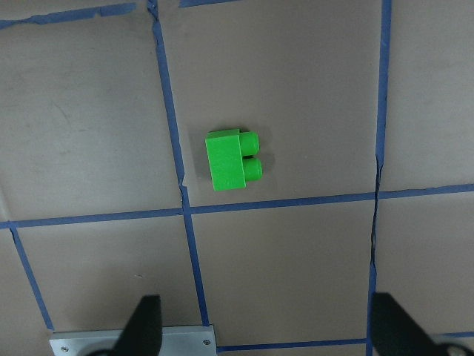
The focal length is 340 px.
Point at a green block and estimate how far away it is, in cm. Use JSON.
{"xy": [231, 147], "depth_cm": 37.7}
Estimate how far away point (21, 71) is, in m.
0.39
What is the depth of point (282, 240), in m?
0.46
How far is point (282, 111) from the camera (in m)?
0.39
